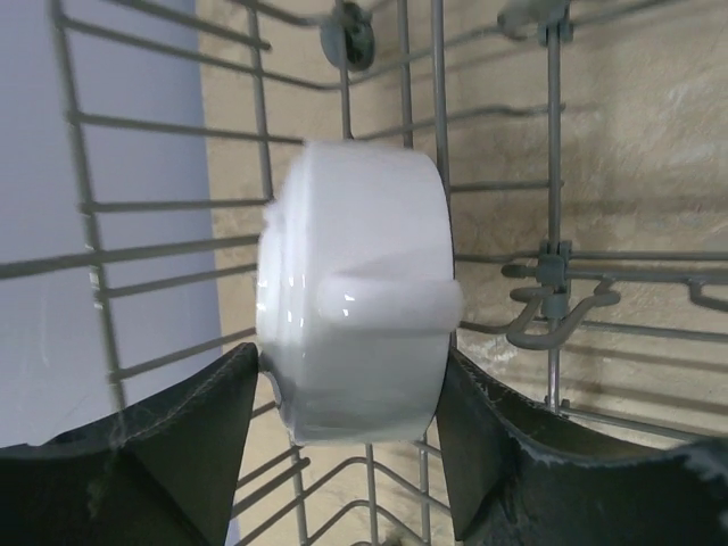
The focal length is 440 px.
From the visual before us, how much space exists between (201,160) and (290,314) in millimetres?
328

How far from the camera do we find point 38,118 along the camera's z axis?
30.0 cm

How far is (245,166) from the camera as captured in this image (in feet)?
1.127

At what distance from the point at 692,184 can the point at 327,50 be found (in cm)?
18.5

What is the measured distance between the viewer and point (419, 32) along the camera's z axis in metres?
0.241

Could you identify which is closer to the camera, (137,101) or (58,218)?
(58,218)

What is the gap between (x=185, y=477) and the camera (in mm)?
89

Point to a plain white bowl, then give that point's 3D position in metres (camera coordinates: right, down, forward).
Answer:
(355, 284), at (-0.003, 0.002, 0.109)

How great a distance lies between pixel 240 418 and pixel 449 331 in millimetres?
64

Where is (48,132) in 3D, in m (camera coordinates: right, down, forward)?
(-0.224, -0.101, 0.305)

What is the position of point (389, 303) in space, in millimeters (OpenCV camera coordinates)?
(5, 6, 109)

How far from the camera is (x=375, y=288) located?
10.9 cm

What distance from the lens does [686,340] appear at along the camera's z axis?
18.7 cm

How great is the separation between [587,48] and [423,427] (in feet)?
0.584

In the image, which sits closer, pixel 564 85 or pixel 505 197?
pixel 564 85

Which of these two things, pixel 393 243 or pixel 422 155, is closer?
pixel 393 243

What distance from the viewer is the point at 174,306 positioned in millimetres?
387

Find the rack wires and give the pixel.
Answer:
(438,114)

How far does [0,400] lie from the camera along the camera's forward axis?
0.969 feet
